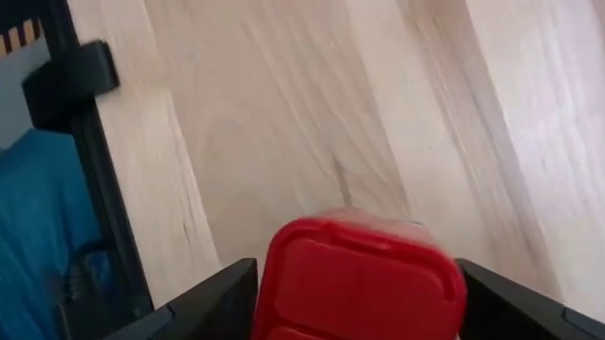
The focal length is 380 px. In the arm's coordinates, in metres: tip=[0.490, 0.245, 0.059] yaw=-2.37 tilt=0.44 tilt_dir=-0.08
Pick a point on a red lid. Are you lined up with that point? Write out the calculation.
Red lid: at (349, 316)
Where the gripper would land: (352, 269)
Gap right in the image ≈ 0.004 m
Gap up in the image ≈ -0.006 m
Image right, in the arm's axes = (cos(yaw), sin(yaw)) = (cos(-2.37), sin(-2.37)) = (-0.717, -0.697)
Image up, in the arm's axes = (-sin(yaw), cos(yaw)) = (0.697, -0.717)
Move = gap right × image right + gap up × image up = 0.004 × (-0.717, -0.697) + (-0.006) × (0.697, -0.717) = (-0.007, 0.002) m
Target = tip + move = (0.490, 0.245) + (-0.007, 0.002) = (0.483, 0.247) m
Length of the move = √((-0.007)² + 0.002²) = 0.007 m
Lined up (within 0.02 m)? 0.007 < 0.02, so yes
